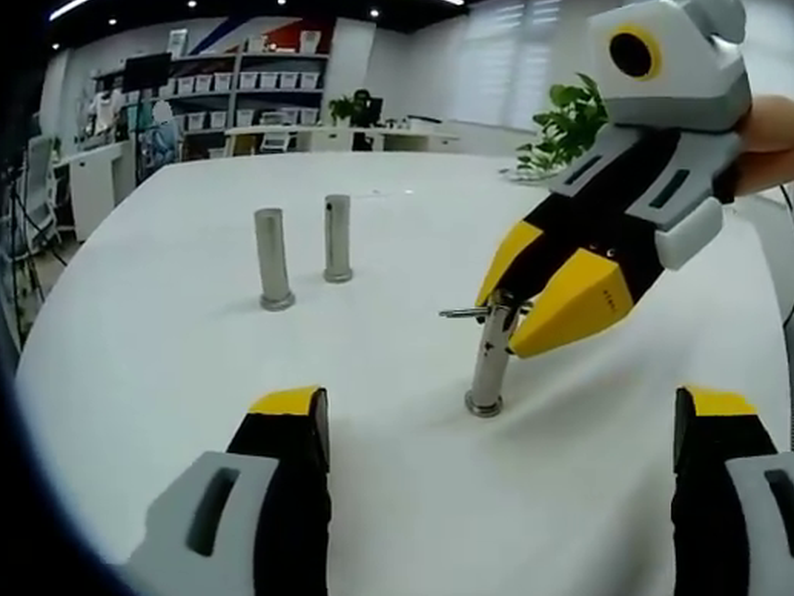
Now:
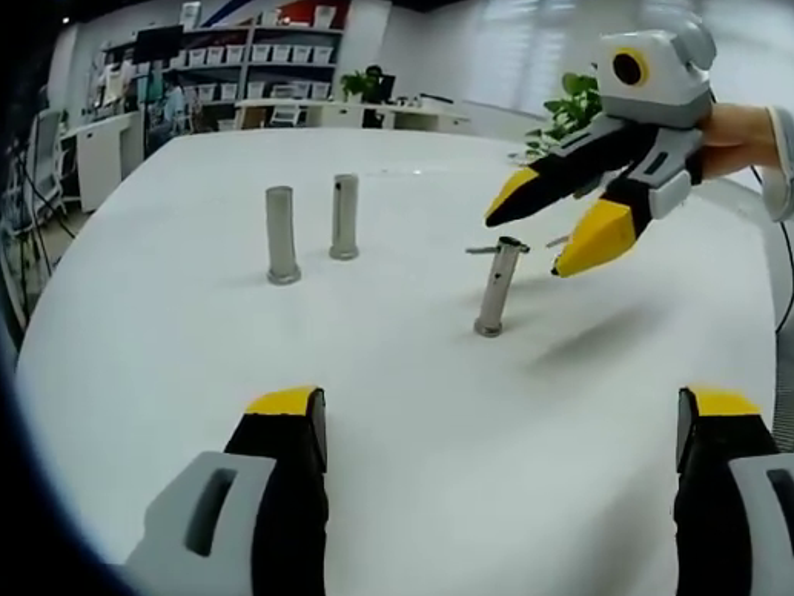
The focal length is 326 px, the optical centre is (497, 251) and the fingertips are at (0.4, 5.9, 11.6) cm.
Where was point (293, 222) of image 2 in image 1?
[284, 245]
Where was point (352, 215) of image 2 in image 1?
[345, 237]
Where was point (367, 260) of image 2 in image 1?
[362, 282]
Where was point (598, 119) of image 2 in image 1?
[604, 132]
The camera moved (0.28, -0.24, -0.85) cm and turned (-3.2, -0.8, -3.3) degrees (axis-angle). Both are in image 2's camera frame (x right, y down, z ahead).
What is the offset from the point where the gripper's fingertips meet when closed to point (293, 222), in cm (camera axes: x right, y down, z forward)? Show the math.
In image 1: (284, 245)
Lens distortion: too large to triangulate
Depth by eye ≈ 19.2 cm
Right of the camera ≈ -14.0 cm
Down from the camera ≈ -2.0 cm
Offset = (right, down, depth) − fingertips = (-14.0, -2.0, 19.2) − (0.4, 5.9, 11.6) = (-14.4, -7.9, 7.6) cm
Between the fingers? no
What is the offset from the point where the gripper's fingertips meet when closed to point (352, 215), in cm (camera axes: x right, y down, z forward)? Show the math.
In image 1: (345, 237)
Lens distortion: small
Corrected for the turn = (345, 237) rotated by (3.2, 0.8, 3.3) degrees = (351, 210)
Shift in y = 210 − 215 = -5 px, too small to triangulate
Depth by eye ≈ 23.5 cm
Right of the camera ≈ -11.3 cm
Down from the camera ≈ -2.8 cm
Offset = (right, down, depth) − fingertips = (-11.3, -2.8, 23.5) − (0.4, 5.9, 11.6) = (-11.7, -8.7, 11.9) cm
Between the fingers? no
